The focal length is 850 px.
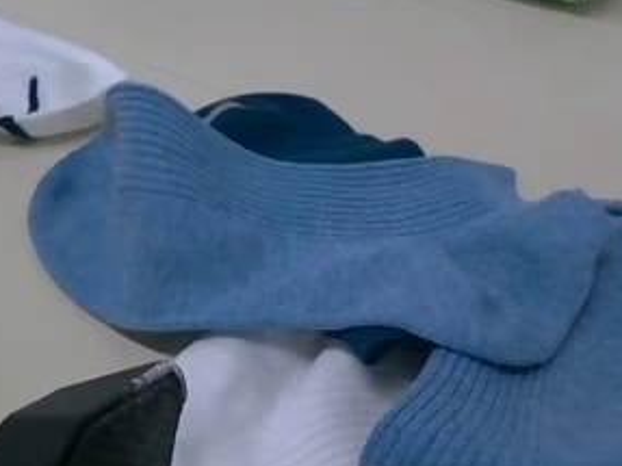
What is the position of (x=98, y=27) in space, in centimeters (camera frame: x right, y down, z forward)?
(-10.5, -10.2, 44.5)

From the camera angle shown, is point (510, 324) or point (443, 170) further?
point (443, 170)

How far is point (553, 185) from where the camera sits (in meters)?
0.345

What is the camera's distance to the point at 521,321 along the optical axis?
0.245m

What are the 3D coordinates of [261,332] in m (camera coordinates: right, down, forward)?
(-0.015, 0.032, 0.270)

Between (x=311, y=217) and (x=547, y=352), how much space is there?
0.311ft

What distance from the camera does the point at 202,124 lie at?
0.308m

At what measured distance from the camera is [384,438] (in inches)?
8.04

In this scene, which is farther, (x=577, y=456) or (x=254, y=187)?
(x=254, y=187)

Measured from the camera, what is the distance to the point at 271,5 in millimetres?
469

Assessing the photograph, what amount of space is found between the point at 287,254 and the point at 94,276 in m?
0.068

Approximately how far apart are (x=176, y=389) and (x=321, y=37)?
1.184 feet

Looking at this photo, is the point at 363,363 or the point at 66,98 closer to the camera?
the point at 363,363

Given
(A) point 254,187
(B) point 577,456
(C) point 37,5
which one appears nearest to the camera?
(B) point 577,456

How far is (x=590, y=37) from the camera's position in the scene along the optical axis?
0.446 meters

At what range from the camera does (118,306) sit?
0.284 meters

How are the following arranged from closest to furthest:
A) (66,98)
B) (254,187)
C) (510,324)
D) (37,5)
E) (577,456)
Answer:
(577,456) → (510,324) → (254,187) → (66,98) → (37,5)

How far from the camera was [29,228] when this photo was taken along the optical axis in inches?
12.47

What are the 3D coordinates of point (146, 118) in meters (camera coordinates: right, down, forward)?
(-0.055, -0.038, 0.298)

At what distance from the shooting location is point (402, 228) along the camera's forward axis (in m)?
0.282

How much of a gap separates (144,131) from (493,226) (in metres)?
0.121

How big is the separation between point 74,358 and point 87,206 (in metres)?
0.065
